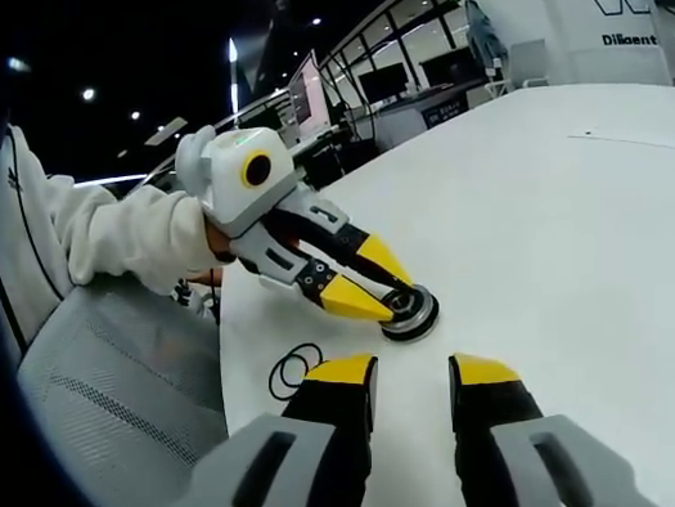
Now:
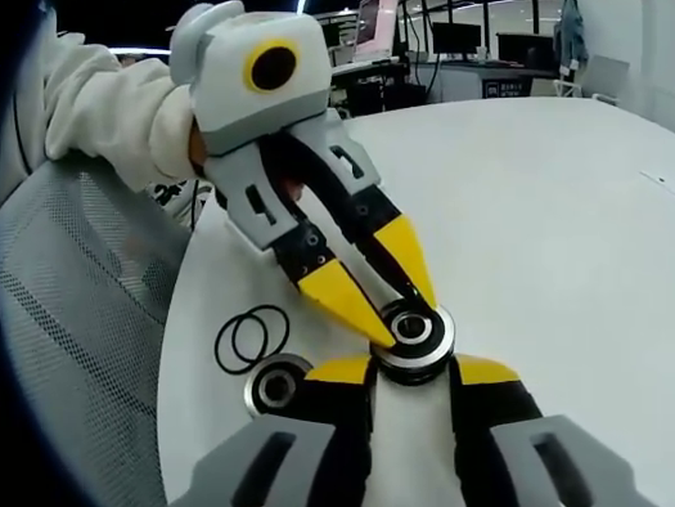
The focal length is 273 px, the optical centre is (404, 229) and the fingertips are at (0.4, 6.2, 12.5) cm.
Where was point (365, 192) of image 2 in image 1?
[342, 229]
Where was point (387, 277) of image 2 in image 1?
[377, 278]
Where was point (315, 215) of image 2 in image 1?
[316, 254]
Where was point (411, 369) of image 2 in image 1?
[407, 331]
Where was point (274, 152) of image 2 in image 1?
[273, 223]
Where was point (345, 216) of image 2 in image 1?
[334, 248]
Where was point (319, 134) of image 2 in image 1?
[298, 202]
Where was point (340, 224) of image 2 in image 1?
[333, 256]
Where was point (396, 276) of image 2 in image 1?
[382, 274]
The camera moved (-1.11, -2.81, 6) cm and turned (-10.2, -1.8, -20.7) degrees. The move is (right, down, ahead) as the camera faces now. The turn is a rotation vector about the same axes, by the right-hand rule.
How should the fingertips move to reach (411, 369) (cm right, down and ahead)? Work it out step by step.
Match in image 1: (407, 331)
Lens distortion: large, but it has little effect on this depth
Without the rotation = (407, 331) rotated by (10.2, 1.8, 20.7) degrees = (389, 276)
Shift in y = 276 − 369 = -93 px
Pixels from centre = 276 − 229 = 47 px
Depth = (focal length × move down − pixels from centre × move ahead) ÷ shift = (273 × (-2.81) − 47 × 6) ÷ (-93) = (-767.13 − 282) ÷ (-93) = -1049.13 ÷ (-93) = 11.3 cm
Right of the camera ≈ 0.3 cm
Down from the camera ≈ 6.4 cm
From the fingertips = (right, down, depth) − fingertips = (0.3, 6.4, 11.3) − (0.4, 6.2, 12.5) = (-0.1, 0.2, -1.2) cm
Would closing now pinch that exact spot? yes
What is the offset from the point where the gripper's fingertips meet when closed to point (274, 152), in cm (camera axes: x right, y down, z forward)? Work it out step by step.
Match in image 1: (273, 223)
Lens distortion: large, but it has little effect on this depth
Without the rotation = (273, 223) rotated by (10.2, 1.8, 20.7) degrees = (298, 129)
Shift in x = 298 − 274 = 24 px
Pixels from centre = 298 − 404 = -106 px
Depth = (focal length × move right − pixels from centre × move ahead) ÷ shift = (273 × (-1.11) − (-106) × 6) ÷ 24 = (-303.03 − (-636)) ÷ 24 = 332.97 ÷ 24 = 13.9 cm
Right of the camera ≈ -7.4 cm
Down from the camera ≈ -4.4 cm
From the fingertips = (right, down, depth) − fingertips = (-7.4, -4.4, 13.9) − (0.4, 6.2, 12.5) = (-7.8, -10.6, 1.4) cm
Would closing now pinch that exact spot? no
